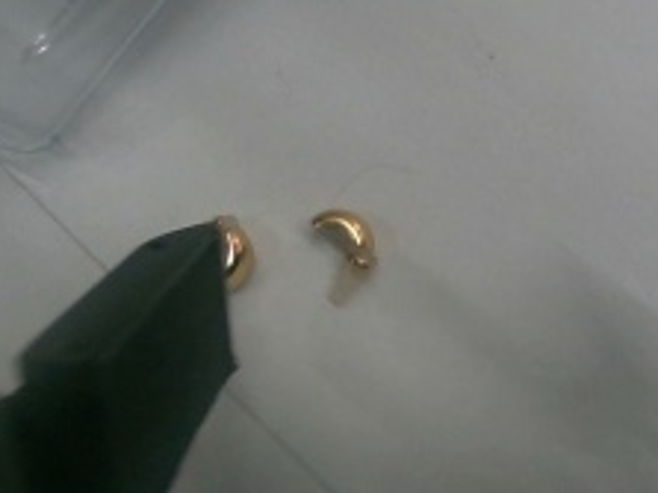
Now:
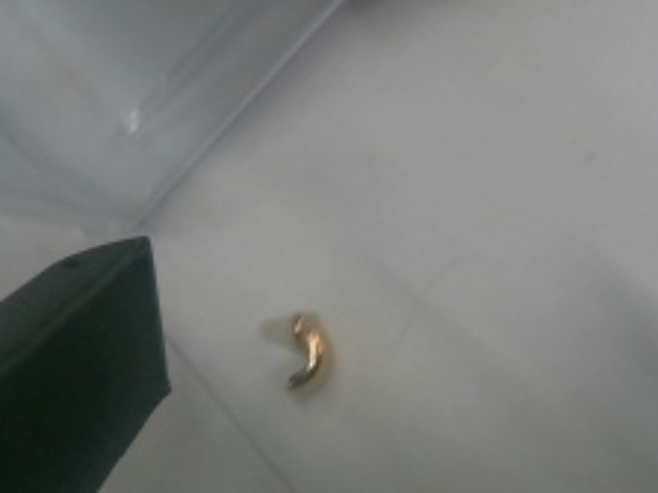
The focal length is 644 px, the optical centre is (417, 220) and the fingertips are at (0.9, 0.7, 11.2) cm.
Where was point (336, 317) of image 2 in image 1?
[256, 218]
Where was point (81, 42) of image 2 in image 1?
out of view
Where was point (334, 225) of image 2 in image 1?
[250, 135]
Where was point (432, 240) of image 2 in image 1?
[346, 143]
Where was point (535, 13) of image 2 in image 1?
out of view
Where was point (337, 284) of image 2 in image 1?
[256, 190]
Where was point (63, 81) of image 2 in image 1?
out of view
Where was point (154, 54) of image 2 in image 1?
out of view
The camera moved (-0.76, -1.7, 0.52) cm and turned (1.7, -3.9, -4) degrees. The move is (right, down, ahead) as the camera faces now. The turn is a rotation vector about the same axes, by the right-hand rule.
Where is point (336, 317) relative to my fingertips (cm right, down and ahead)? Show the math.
Match in image 1: (256, 218)
Lens distortion: small
Corrected for the turn = (256, 218) rotated by (-1.7, 3.9, 4) degrees = (302, 227)
Disparity in y = 227 − 317 = -90 px
Pixels from centre = 227 − 220 = 7 px
Depth = (focal length × move down − pixels from centre × move ahead) / disparity = (644 × (-1.7) − 7 × 0.52) / (-90) = (-1094.8 − 3.64) / (-90) = -1098.44 / (-90) = 12.2 cm
Right of the camera = (x − centre x) × depth / focal length = (336 − 417) × 12.2 / 644 = -1.5 cm
Down from the camera = (y − centre y) × depth / focal length = (317 − 220) × 12.2 / 644 = 1.8 cm
From the fingertips = (right, down, depth) − fingertips = (-1.5, 1.8, 12.2) − (0.9, 0.7, 11.2) = (-2.4, 1.1, 1.0) cm
Between the fingers? maybe
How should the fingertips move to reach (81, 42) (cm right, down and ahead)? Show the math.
Match in image 1: out of view, so can't triangulate
Depth ≈ 14.6 cm
Right of the camera = (x − centre x) × depth / focal length = (81 − 417) × 14.6 / 644 = -7.6 cm
Down from the camera = (y − centre y) × depth / focal length = (42 − 220) × 14.6 / 644 = -4.0 cm
From the fingertips = (right, down, depth) − fingertips = (-7.6, -4.0, 14.6) − (0.9, 0.7, 11.2) = (-8.5, -4.7, 3.4) cm
Between the fingers? no
